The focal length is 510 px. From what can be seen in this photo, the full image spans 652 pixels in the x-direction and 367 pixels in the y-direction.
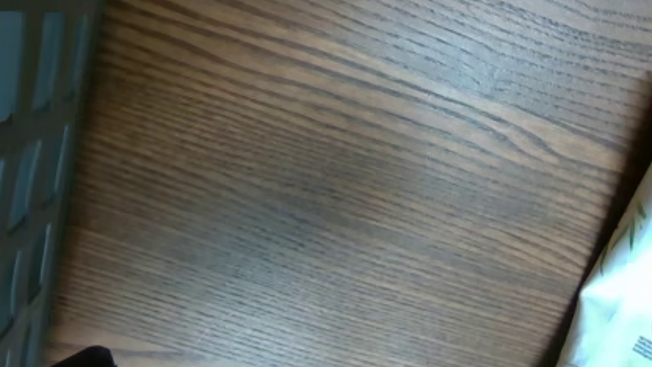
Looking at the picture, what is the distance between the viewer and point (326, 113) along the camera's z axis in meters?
0.226

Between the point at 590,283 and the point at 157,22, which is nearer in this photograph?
the point at 157,22

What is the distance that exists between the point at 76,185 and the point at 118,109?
0.132 ft

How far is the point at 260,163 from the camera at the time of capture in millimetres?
232

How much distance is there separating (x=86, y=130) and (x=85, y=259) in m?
0.061

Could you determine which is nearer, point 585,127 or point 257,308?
point 585,127

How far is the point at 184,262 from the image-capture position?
9.66 inches

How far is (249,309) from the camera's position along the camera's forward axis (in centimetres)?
25.1

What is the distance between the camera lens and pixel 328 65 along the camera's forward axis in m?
0.221

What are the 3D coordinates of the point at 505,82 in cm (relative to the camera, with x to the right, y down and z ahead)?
(8.0, -4.5, 22.1)

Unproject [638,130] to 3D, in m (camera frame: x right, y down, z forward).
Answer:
(0.147, -0.025, 0.225)

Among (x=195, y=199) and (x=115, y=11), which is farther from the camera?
(x=195, y=199)

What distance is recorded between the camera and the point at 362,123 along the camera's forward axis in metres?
0.227

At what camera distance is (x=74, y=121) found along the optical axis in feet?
0.722

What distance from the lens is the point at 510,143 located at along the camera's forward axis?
22.8 cm

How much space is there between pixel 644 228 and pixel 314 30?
17.1 centimetres

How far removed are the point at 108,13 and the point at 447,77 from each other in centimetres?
14.3

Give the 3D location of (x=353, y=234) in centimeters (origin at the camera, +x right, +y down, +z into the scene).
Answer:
(1.3, 2.4, 24.0)

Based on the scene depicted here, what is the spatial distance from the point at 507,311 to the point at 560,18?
0.467 feet

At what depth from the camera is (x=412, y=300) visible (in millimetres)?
249
